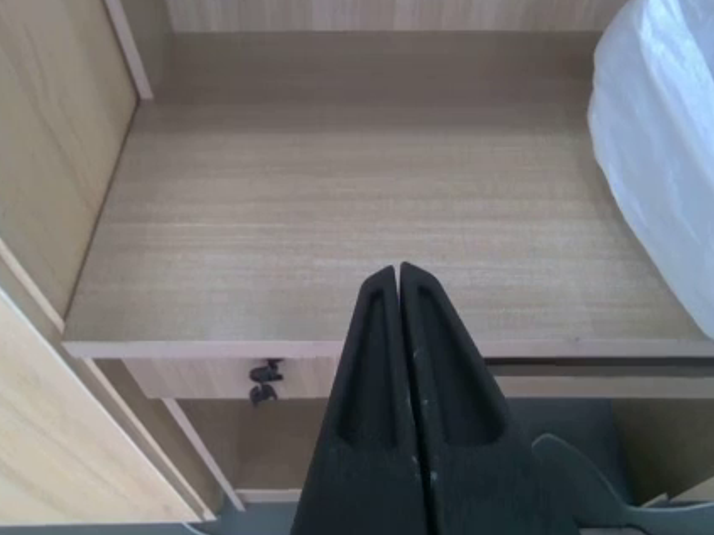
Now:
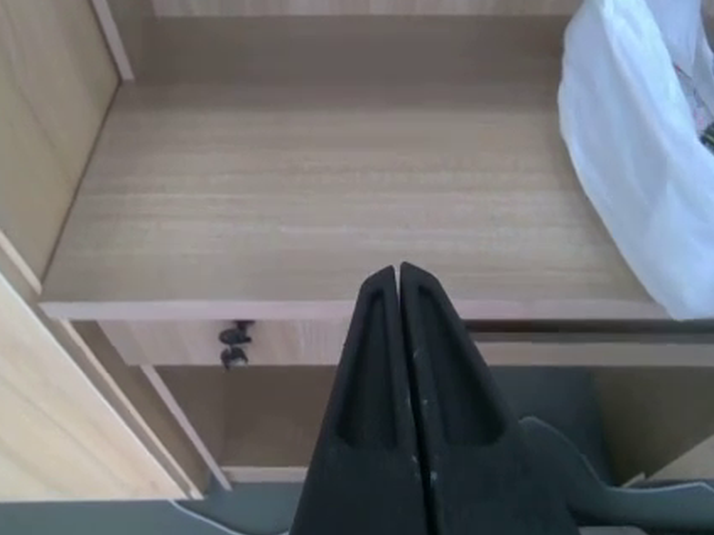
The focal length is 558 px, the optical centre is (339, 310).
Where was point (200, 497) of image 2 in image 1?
[212, 518]
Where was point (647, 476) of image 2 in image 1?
[669, 497]
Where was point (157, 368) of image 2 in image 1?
[179, 401]
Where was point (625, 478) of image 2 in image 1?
[646, 498]
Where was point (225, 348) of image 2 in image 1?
[255, 386]
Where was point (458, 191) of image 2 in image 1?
[494, 220]
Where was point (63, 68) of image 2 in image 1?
[84, 93]
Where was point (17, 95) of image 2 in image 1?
[40, 125]
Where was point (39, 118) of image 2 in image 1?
[61, 148]
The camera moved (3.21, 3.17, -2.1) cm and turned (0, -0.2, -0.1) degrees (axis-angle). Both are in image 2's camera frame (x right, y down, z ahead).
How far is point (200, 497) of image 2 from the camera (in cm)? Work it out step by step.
Same point in image 1: (212, 518)
Lens distortion: small
Corrected for the turn = (212, 518) rotated by (0, 0.2, 0.1) degrees = (214, 518)
Shift in y = 518 - 497 = 21 px
Pixels from centre = 518 - 310 = 208 px
Depth = (focal length * move down - pixels from centre * move ahead) / shift = (558 * 3.17 - 208 * (-2.1)) / 21 = (1768.86 - (-436.8)) / 21 = 2205.66 / 21 = 105.0 cm
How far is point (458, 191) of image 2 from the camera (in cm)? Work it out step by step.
Same point in image 1: (494, 220)
Lens distortion: small
Corrected for the turn = (494, 220) rotated by (0, 0.2, 0.1) degrees = (496, 220)
Shift in x = 496 - 458 = 38 px
Pixels from centre = 496 - 339 = 157 px
Depth = (focal length * move right - pixels from centre * move ahead) / shift = (558 * 3.21 - 157 * (-2.1)) / 38 = (1791.18 - (-329.7)) / 38 = 2120.88 / 38 = 55.8 cm
